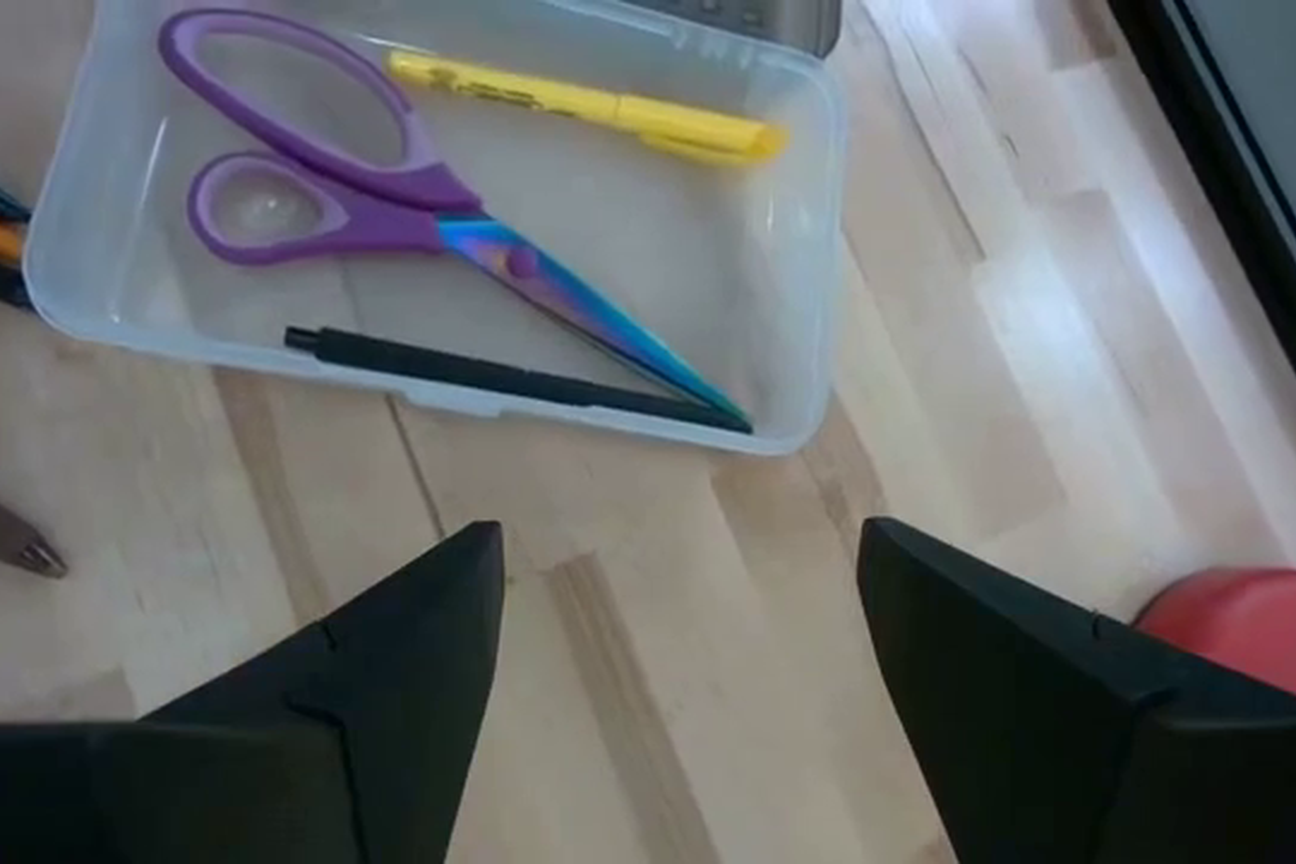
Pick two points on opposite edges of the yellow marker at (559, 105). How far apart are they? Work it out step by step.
True size ≈ 13.3 cm
Endpoints: (387, 69), (780, 152)
Size in pixels = √((780 − 387)² + (152 − 69)²) = 402 px
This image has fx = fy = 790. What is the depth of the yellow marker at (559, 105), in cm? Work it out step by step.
Distance = focal length × true size / size in pixels = 790 × 13.3 / 402 = 26.1 cm
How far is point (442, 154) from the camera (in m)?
0.254
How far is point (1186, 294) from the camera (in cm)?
32.8
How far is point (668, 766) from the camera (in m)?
0.236
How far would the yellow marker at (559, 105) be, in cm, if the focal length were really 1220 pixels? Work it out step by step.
Distance = focal length × true size / size in pixels = 1220 × 13.3 / 402 = 40.4 cm
